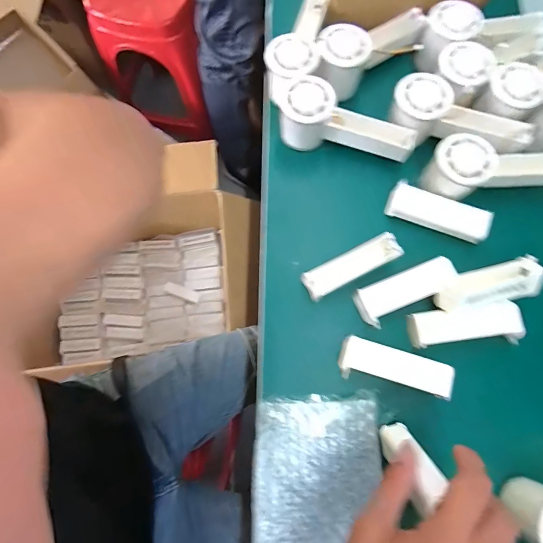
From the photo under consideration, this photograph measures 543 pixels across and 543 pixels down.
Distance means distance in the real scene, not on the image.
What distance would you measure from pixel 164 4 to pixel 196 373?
87.9 cm

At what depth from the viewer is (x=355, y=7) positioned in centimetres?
41.0

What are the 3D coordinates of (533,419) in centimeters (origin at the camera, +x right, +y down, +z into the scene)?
(27.1, 15.3, 33.0)

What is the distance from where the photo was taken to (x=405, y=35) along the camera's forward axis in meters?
0.40

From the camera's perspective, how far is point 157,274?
0.93 metres

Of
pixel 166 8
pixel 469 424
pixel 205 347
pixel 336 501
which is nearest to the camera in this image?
pixel 336 501

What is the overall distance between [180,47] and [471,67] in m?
0.81

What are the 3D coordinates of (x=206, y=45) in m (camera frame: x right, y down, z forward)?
(-0.157, -0.550, 0.812)

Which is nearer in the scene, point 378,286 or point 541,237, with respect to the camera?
point 378,286

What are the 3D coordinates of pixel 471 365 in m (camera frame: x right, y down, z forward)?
(0.232, 0.110, 0.373)

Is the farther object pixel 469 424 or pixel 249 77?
pixel 249 77

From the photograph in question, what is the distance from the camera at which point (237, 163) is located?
115.2 centimetres

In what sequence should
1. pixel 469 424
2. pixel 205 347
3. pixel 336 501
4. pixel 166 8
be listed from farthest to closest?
pixel 166 8 > pixel 205 347 > pixel 469 424 > pixel 336 501

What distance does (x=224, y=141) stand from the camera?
3.577ft

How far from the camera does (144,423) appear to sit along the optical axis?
19.36 inches

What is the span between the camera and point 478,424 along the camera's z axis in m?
0.35

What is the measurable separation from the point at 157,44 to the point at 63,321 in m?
0.77

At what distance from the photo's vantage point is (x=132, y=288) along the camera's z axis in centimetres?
91.1

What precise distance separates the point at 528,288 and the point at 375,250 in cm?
15.7

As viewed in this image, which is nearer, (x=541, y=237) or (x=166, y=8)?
(x=541, y=237)

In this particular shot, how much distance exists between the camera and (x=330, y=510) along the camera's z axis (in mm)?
299

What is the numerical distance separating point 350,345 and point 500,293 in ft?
0.52

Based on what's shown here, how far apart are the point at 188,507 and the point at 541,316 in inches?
21.11
